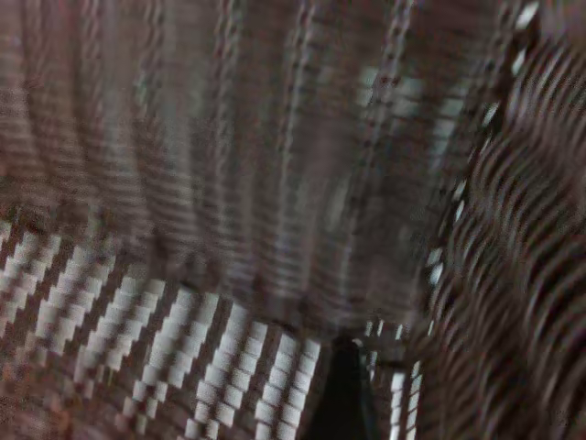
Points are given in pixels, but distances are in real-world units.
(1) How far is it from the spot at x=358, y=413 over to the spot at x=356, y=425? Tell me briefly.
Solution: Just about 0.004m.
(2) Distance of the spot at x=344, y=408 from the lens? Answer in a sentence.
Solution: Its depth is about 0.096m.
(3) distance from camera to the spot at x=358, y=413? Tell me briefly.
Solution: 0.094m, roughly.
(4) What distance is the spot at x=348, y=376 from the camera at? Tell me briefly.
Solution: Close to 0.106m.
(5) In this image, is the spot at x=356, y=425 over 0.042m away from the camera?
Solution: Yes
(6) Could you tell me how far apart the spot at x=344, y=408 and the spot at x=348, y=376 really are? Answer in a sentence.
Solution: They're about 0.011m apart.
